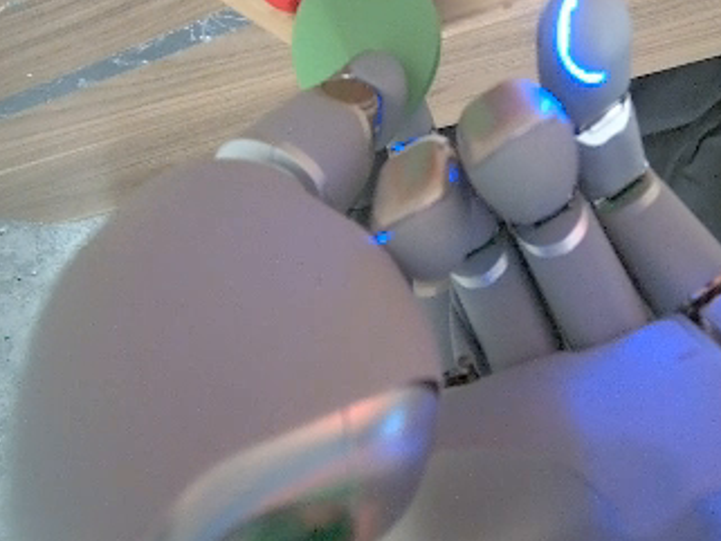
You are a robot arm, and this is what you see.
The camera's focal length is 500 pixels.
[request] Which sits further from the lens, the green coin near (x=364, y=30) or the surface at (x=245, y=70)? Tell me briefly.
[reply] The surface at (x=245, y=70) is the farther one.
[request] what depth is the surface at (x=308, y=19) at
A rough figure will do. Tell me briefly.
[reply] Its depth is about 13 centimeters.
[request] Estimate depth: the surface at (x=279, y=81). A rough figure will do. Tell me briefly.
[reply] Roughly 40 centimeters.
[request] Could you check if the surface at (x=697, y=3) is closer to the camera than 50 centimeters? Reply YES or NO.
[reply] YES
